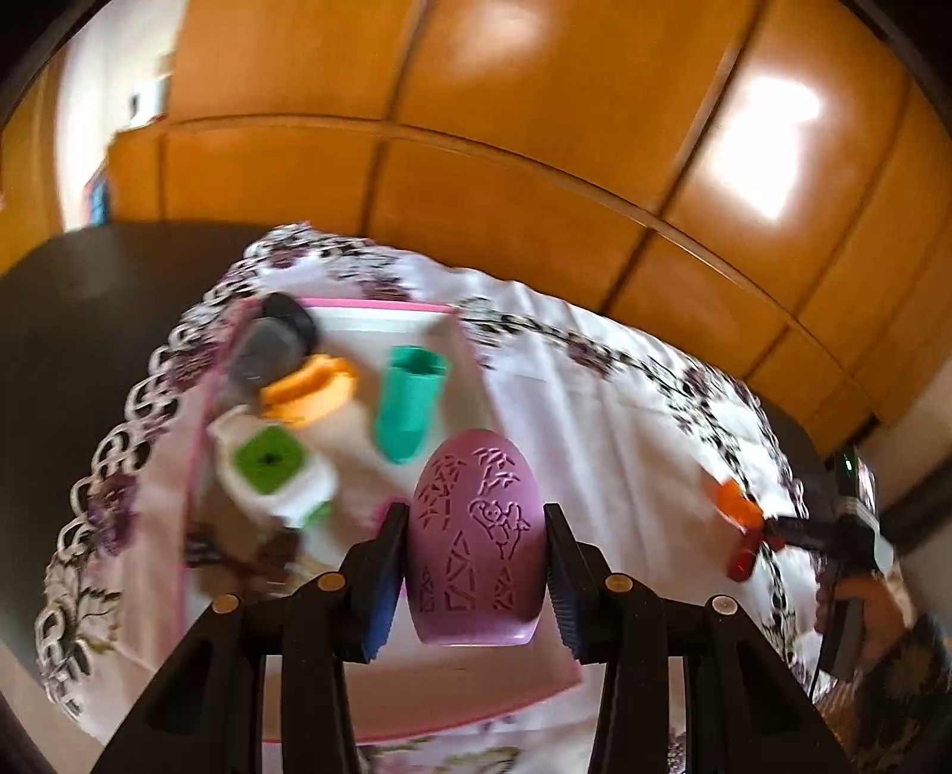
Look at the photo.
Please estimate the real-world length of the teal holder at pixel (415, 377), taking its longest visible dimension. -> ~7.3 cm.
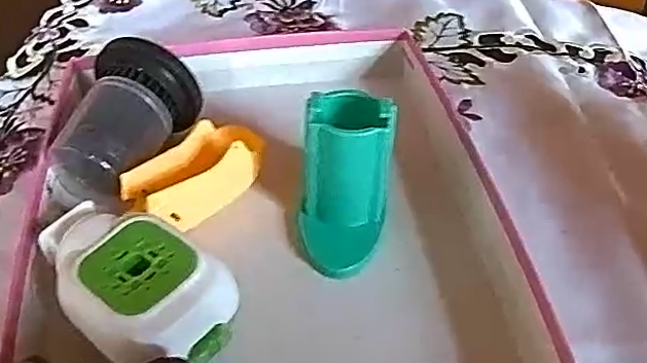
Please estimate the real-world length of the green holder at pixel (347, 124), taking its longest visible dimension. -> ~7.5 cm.
